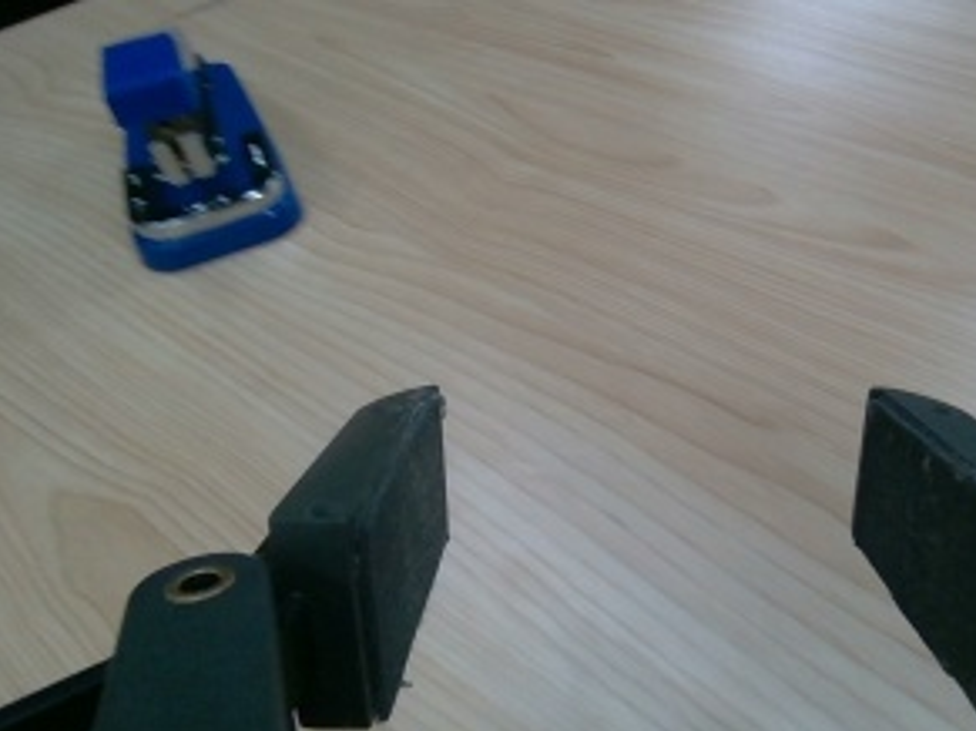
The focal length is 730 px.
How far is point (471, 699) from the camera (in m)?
0.16
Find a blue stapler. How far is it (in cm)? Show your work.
Location: (212, 202)
Opposite edges: (125, 163), (259, 120)
Size in the image = √((259 − 125)² + (163 − 120)²) = 141 px
True size ≈ 4.9 cm
Depth = focal length × true size / size in the image = 730 × 4.9 / 141 = 25.4 cm
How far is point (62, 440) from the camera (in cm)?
21.0
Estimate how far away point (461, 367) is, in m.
0.22
